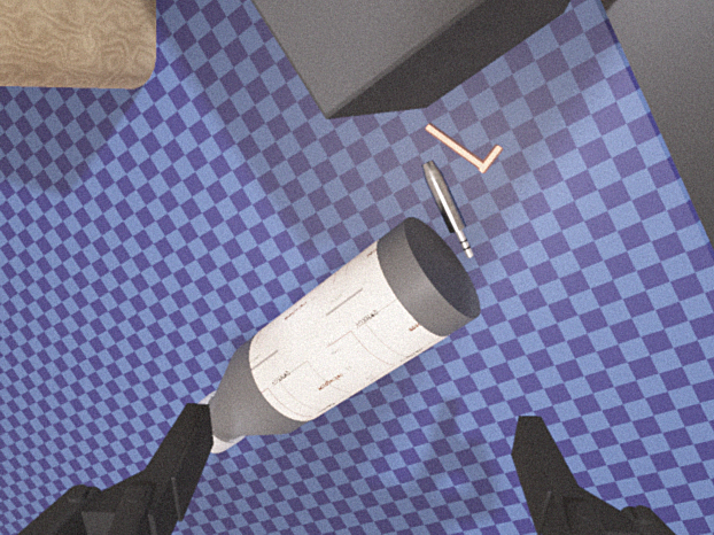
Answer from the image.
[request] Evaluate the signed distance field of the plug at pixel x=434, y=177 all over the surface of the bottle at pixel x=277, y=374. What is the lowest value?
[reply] About 0.4 cm.
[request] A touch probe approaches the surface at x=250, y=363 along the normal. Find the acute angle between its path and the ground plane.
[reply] About 47°.
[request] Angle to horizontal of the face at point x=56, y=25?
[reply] About 90°.
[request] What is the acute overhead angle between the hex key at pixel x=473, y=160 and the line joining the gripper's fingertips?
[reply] About 32°.
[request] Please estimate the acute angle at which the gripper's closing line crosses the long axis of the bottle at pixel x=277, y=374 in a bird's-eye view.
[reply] About 43°.
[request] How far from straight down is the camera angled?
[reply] About 26°.
